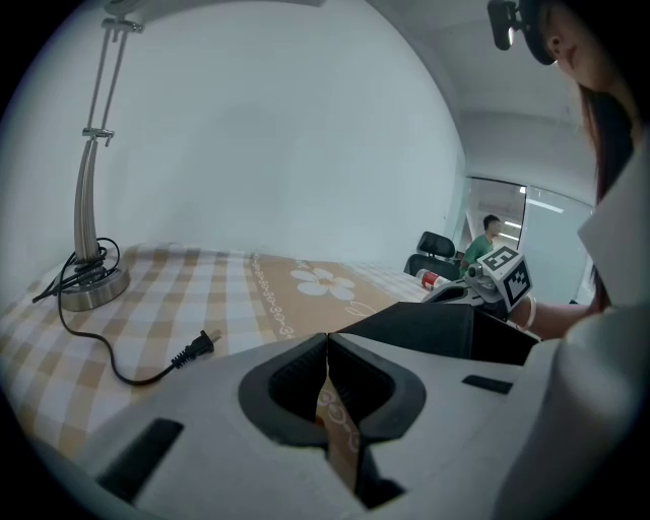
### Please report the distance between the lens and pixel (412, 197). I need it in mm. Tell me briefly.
The estimated depth of pixel (412, 197) from the camera is 873 millimeters.

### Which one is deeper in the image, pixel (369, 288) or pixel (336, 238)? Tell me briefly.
Ranking pixel (336, 238) and pixel (369, 288) by depth, the farther comes out as pixel (336, 238).

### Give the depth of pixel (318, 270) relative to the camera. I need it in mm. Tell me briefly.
The camera sees pixel (318, 270) at a depth of 474 millimeters.

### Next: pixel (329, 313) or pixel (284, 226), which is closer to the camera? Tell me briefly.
Of the two, pixel (329, 313) and pixel (284, 226), the one nearest the camera is pixel (329, 313).

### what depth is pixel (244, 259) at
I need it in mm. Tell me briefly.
Seen from the camera, pixel (244, 259) lies at a depth of 392 millimeters.

